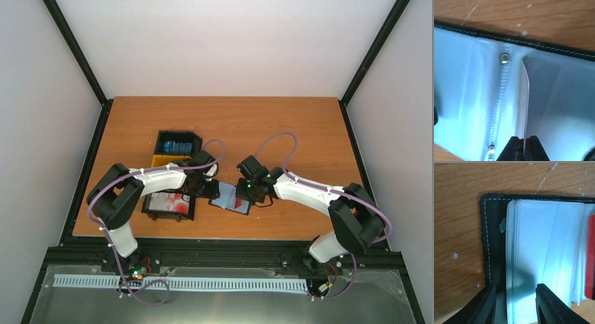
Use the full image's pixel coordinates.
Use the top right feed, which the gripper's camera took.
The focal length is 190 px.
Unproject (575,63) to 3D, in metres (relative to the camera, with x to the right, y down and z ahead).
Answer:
(0.036, -0.010, 0.111)

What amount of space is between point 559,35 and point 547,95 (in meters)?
0.04

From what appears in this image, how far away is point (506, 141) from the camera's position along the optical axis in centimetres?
14.0

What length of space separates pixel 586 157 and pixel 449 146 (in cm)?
11.2

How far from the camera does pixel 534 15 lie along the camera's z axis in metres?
0.12

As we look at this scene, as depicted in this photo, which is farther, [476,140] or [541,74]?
[476,140]

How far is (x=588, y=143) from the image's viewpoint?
0.12 meters

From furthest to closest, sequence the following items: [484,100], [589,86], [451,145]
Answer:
[451,145], [484,100], [589,86]

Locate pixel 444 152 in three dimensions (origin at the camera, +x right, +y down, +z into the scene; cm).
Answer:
(-6.5, 6.7, 18.0)

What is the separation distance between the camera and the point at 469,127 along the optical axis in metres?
0.15

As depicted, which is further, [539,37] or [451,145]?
[451,145]

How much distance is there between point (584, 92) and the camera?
0.11m

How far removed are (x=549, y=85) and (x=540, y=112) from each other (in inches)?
0.75

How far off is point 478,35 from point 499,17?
0.02 meters

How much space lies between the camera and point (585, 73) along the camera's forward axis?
0.11 m

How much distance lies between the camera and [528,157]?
0.231 feet

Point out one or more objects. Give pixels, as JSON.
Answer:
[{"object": "clear sleeves", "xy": [572, 99]}]

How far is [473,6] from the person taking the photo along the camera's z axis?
134mm
